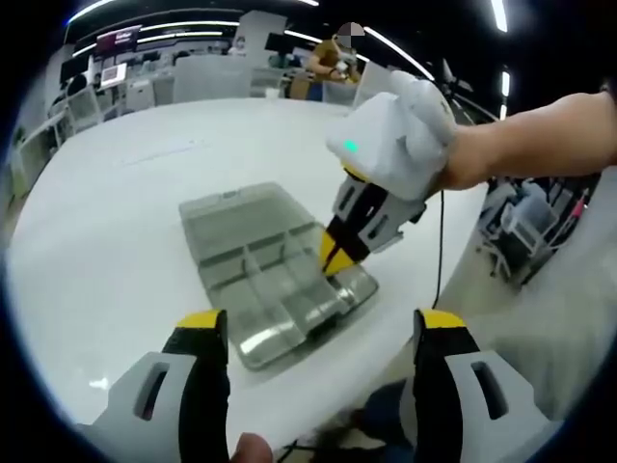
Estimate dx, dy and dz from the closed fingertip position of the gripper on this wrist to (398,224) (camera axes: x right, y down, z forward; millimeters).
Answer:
(70, -51, 38)

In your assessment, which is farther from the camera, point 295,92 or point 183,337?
point 295,92

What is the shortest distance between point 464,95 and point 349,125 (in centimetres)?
577.2

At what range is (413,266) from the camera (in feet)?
1.051

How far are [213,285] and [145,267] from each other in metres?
0.106

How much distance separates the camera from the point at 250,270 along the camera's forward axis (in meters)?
0.212

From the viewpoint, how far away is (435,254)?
360 mm

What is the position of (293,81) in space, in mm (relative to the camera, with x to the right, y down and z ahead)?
(-514, -3075, 3614)

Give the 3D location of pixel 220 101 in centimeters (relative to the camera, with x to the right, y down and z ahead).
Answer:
(-47.4, -59.9, 78.7)

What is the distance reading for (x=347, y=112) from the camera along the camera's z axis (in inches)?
45.75

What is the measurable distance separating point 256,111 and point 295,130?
255mm

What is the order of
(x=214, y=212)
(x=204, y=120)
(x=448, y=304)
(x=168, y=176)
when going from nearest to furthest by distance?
(x=214, y=212)
(x=168, y=176)
(x=204, y=120)
(x=448, y=304)

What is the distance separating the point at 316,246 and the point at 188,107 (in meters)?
0.889

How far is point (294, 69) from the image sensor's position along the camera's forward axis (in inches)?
146.82

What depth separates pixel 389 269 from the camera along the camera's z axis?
303 millimetres

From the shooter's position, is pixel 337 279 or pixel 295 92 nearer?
pixel 337 279

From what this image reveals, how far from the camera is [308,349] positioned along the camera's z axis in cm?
19.0

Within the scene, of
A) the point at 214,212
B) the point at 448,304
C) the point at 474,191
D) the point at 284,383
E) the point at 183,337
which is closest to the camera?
the point at 183,337

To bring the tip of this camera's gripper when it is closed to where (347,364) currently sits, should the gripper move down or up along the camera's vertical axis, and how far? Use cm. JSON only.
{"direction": "down", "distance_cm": 10.2}

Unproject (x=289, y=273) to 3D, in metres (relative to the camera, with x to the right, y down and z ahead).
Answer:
(-0.035, 0.062, 0.254)

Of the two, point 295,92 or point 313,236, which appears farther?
point 295,92

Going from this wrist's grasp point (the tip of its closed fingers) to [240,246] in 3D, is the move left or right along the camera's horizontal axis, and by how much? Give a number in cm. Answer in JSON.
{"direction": "left", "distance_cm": 7.8}

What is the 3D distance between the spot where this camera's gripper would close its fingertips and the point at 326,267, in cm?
10.1

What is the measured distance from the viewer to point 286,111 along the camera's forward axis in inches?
32.35

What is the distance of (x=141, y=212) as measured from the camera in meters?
0.245

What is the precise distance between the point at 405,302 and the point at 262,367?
210mm

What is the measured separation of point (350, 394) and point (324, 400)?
29 millimetres
